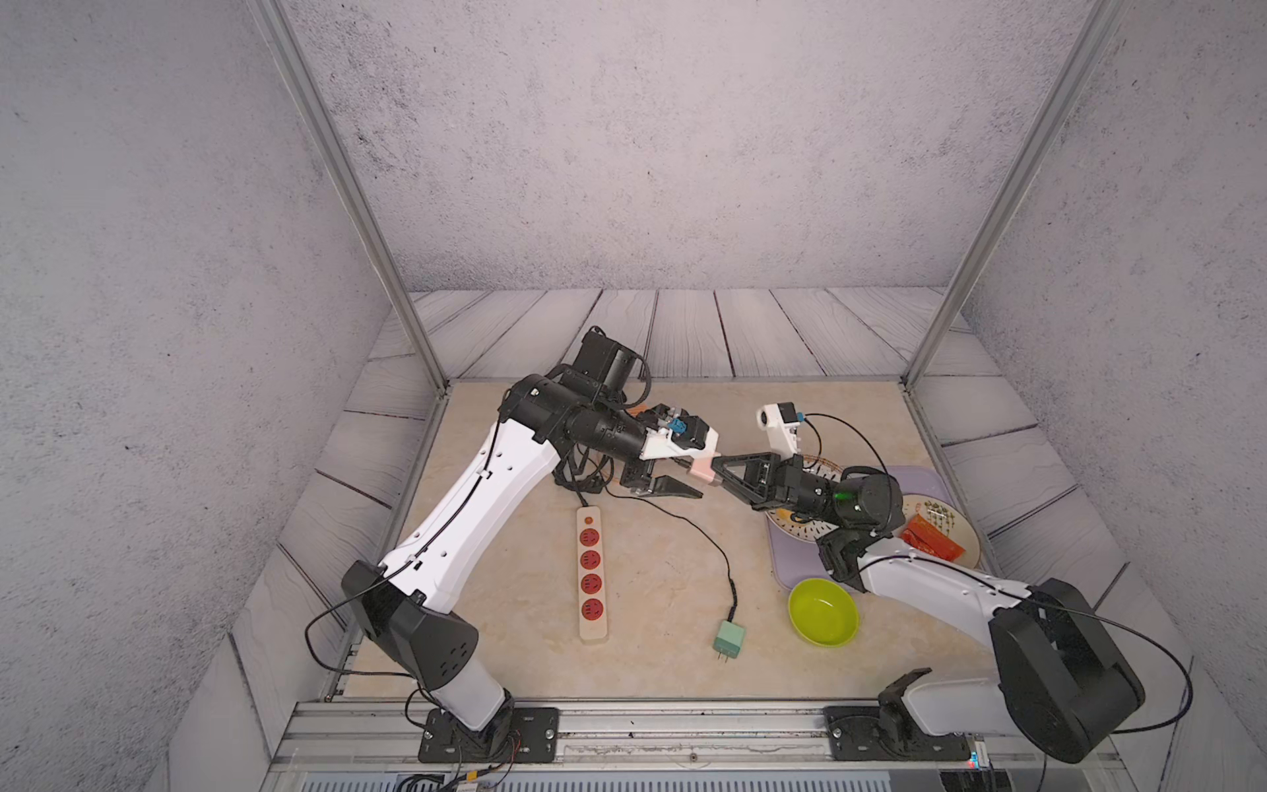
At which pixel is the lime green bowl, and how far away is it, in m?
(825, 614), 0.866 m
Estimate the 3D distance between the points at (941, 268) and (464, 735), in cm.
119.9
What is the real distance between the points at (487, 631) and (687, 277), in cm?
77.8
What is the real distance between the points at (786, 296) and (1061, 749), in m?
0.86
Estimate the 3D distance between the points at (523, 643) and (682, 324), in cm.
72.6
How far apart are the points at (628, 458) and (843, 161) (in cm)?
68.2
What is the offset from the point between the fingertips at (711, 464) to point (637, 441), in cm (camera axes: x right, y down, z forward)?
-9.3, -3.2, -5.2
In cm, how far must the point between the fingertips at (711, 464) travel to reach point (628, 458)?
11.5
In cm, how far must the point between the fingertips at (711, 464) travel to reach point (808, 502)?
13.5
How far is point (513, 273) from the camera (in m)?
1.05
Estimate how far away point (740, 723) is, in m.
0.76
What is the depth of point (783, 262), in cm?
102.8
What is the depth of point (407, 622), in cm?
40.4
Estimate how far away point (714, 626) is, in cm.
84.7
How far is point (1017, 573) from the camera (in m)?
0.93
